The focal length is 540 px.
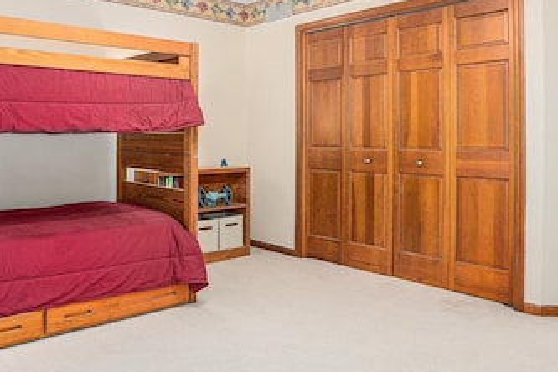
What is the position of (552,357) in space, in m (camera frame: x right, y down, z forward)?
(1.33, 0.82, 2.85)

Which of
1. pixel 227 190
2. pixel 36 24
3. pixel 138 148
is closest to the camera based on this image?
pixel 36 24

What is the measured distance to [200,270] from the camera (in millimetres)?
3483

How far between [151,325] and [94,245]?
563mm

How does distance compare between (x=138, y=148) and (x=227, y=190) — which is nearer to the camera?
(x=138, y=148)

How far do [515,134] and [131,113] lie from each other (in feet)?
7.97

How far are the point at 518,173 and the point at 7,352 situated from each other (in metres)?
3.14

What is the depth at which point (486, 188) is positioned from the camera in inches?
147

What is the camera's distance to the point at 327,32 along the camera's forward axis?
4616 millimetres

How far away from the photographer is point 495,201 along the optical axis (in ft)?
12.2

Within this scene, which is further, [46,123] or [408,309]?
[408,309]

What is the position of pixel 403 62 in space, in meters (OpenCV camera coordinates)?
(0.94, -0.95, 4.11)

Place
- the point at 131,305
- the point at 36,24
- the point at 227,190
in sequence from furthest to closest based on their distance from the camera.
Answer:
the point at 227,190
the point at 131,305
the point at 36,24

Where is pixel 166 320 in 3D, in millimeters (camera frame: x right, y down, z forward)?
(-668, 780, 3221)

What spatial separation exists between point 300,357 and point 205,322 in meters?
0.70

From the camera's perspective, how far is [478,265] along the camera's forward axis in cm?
382

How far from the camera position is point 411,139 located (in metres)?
4.13

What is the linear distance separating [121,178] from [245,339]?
201 cm

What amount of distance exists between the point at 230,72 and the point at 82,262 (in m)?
2.79

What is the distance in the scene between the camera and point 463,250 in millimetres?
3898

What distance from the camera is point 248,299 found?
369cm

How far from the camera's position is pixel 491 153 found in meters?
3.69

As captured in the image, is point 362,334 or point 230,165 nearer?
point 362,334
